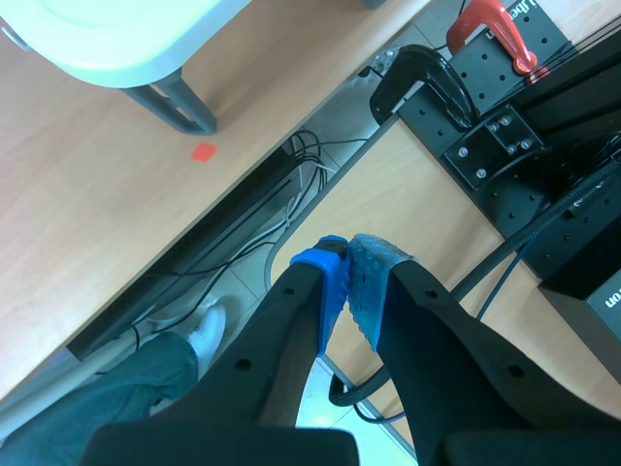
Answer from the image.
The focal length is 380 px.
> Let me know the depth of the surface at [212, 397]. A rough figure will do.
62 millimetres
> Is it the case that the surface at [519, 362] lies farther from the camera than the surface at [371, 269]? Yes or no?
no
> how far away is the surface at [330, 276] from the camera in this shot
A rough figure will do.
109 millimetres
